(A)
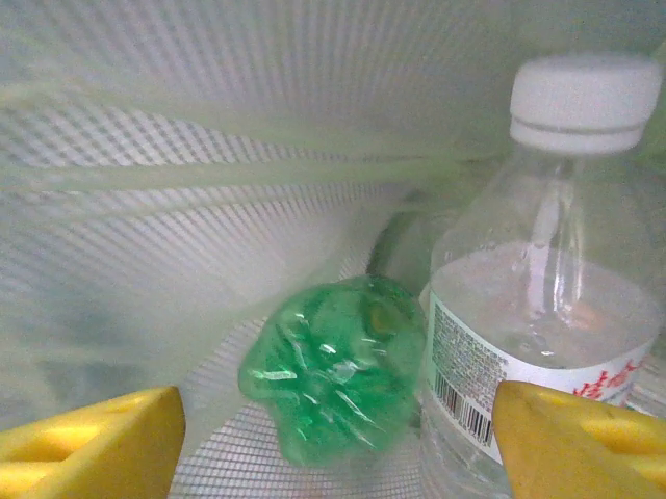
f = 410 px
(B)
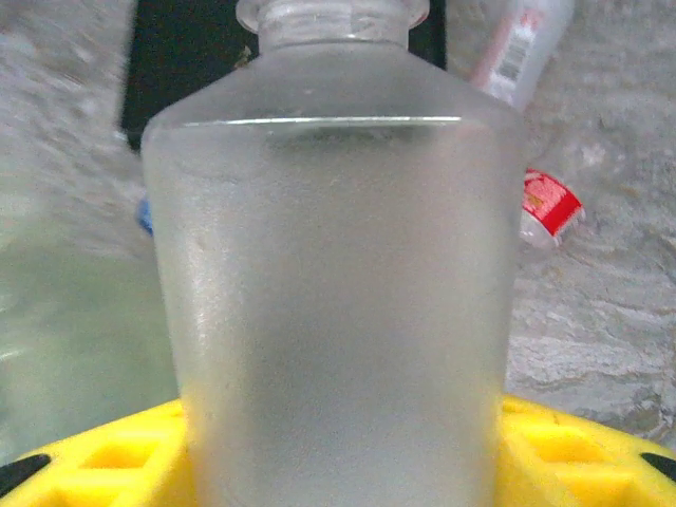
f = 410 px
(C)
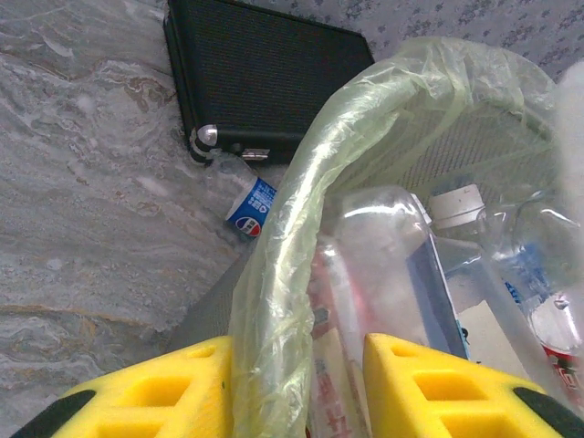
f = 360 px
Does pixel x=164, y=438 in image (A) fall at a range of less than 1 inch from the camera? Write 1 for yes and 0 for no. 0
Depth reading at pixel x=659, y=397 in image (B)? 12.4 inches.
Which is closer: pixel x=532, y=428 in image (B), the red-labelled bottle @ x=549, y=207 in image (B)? Pixel x=532, y=428 in image (B).
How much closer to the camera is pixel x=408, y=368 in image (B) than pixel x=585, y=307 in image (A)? 2.1 inches.
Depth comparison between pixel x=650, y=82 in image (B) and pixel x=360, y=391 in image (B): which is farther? Pixel x=650, y=82 in image (B).
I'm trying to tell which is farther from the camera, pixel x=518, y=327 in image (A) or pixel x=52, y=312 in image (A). Pixel x=52, y=312 in image (A).
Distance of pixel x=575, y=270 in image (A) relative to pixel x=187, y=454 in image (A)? 6.4 inches.
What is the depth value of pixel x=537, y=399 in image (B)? 13.0 inches.
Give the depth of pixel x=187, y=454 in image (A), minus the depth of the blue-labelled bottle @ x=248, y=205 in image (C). -7.2 inches.
